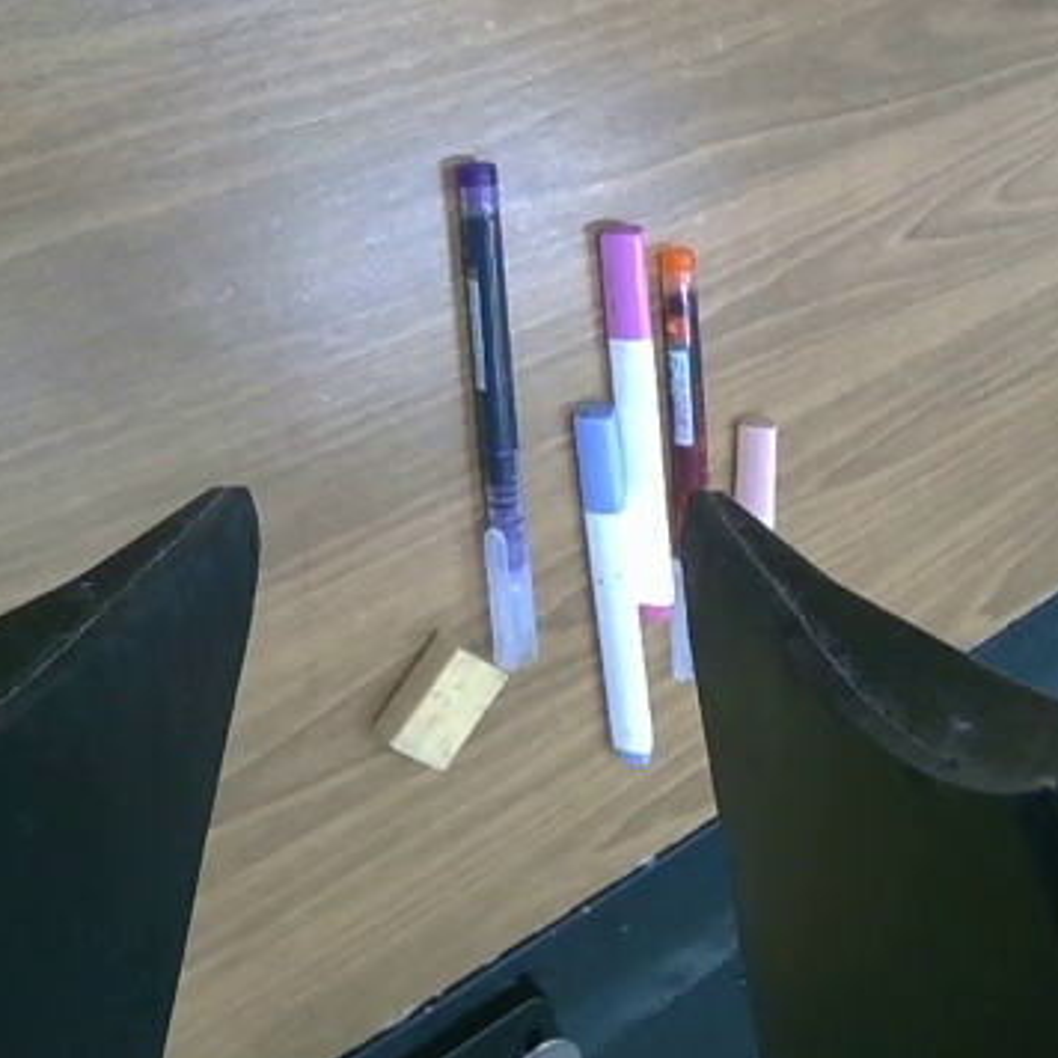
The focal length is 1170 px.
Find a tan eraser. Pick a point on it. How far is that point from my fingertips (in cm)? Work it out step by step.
Where the fingertips would meet: pixel (465, 515), depth ≈ 14.9 cm
Tan eraser: pixel (444, 705), depth ≈ 31.7 cm
Ahead = object depth − fingertip depth = 31.7 − 14.9 = 16.8 cm
Right of the fingertips ≈ -1.3 cm
Down from the fingertips ≈ 7.3 cm
Distance = √(ahead² + right² + down²) = √(16.8² + (-1.3)² + 7.3²) = 18.4 cm
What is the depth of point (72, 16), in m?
0.236
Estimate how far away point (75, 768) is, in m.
0.090
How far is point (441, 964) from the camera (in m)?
0.360
